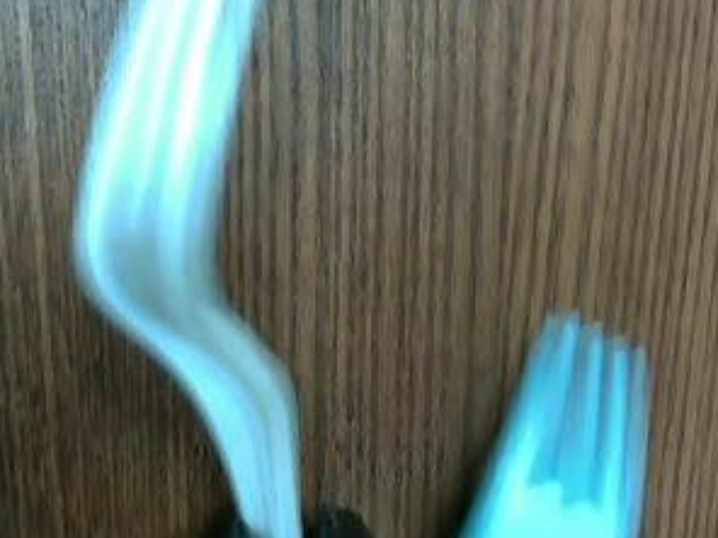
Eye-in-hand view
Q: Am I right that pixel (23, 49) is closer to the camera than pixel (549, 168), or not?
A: yes
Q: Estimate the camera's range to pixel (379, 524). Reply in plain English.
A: Roughly 107 mm.
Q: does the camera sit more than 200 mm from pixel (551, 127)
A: no
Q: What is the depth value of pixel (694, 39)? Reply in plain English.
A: Its depth is about 119 mm.
